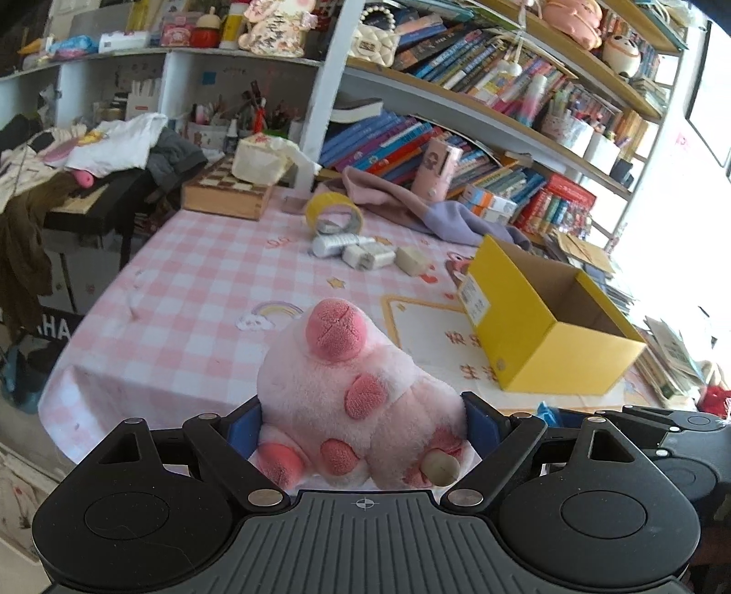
Question: Does the small beige block located at (411, 261) measure wider than 30 millimetres? Yes or no?
Answer: Yes

Question: Is the pink plush toy wider than a width of 100 millimetres? Yes or no?
Answer: No

Question: How should the pink plush toy located at (352, 393) be displaced, using the camera's left/right, up/down and forward/back directions, so that it sits where the white tube located at (338, 245) is? Answer in millimeters.
Answer: Left 39 millimetres, then up 135 millimetres, then forward 403 millimetres

Question: Would carrying the purple garment located at (439, 215) to the pink plush toy move it farther from the camera or closer to the camera?
Answer: Closer

Question: Imagine the robot picked up the small beige block located at (411, 261) and placed it at the pink plush toy. Would it have moved the object closer to the camera or farther from the camera?
Answer: Closer

Question: In the image, should the purple garment located at (439, 215) move up or down to reach the pink plush toy?
Answer: Down

Question: To drag the small beige block located at (411, 261) across to the pink plush toy, does it go up or down in the image?
Answer: Down

